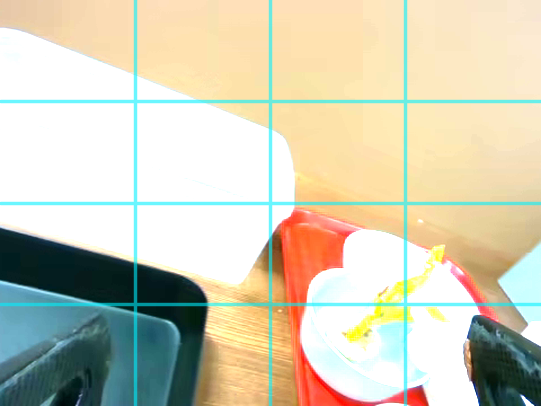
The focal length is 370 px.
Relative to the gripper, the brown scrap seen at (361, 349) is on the right.
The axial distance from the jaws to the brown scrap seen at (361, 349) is 6 inches.
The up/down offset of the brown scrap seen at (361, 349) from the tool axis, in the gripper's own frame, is 7 inches down.
